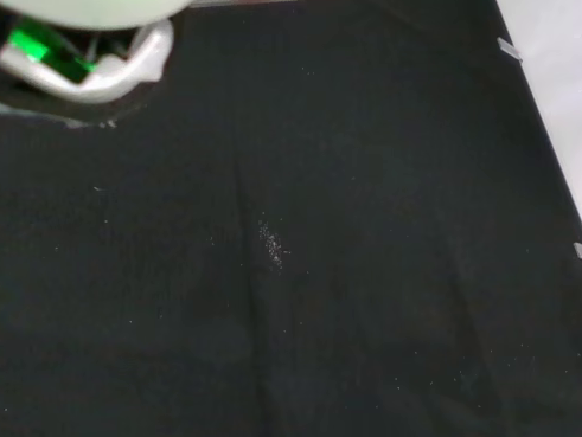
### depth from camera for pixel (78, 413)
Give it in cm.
32.1

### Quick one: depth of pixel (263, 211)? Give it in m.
0.470

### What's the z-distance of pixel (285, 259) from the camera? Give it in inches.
18.2

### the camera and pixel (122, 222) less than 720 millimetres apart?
Yes

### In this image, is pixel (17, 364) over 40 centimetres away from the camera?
No

